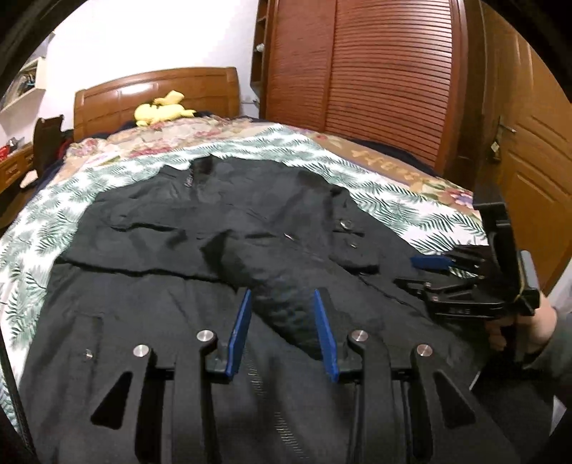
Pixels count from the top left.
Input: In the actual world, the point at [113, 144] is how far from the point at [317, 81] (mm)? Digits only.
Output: 1288
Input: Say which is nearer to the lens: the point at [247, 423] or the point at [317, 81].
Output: point at [247, 423]
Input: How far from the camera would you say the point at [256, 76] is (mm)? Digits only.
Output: 1616
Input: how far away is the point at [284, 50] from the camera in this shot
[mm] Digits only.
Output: 1134
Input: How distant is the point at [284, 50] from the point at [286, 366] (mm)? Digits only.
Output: 1730
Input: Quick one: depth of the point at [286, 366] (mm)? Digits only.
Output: 140
